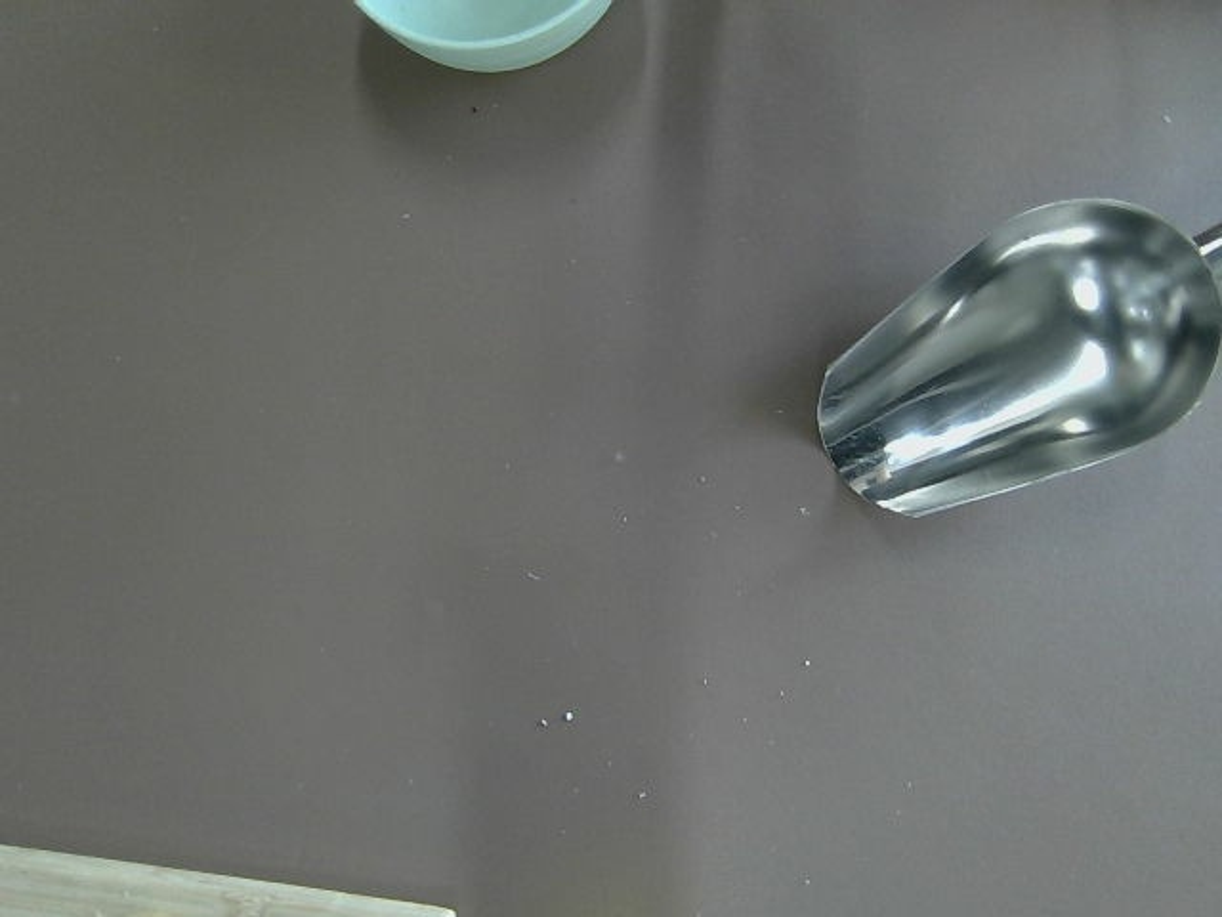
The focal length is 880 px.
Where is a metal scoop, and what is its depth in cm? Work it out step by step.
Location: (1062, 342)
Edge pixels: (991, 234), (1065, 472)
Size in pixels = sqrt((1065 - 991)**2 + (472 - 234)**2) = 249 px
Physical size ~ 9.6 cm
Depth = focal length * physical size / size in pixels = 880 * 9.6 / 249 = 33.9 cm
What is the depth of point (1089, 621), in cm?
35.5
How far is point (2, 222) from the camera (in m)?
0.43
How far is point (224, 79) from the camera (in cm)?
42.4
